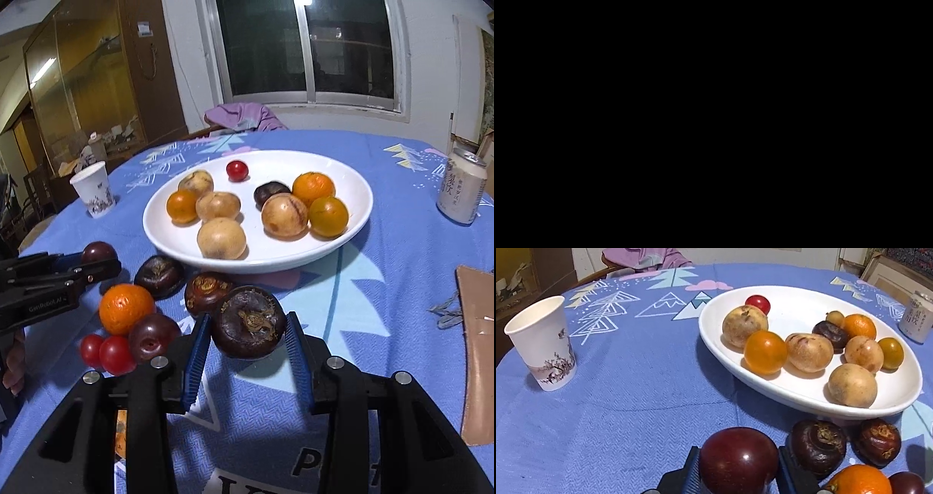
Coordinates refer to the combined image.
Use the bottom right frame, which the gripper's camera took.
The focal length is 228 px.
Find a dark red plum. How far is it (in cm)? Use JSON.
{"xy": [738, 466], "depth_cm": 9.6}
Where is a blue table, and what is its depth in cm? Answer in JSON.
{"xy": [611, 420], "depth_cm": 16.7}
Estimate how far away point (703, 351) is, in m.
0.238
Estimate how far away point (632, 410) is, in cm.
17.6
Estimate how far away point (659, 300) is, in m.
0.339
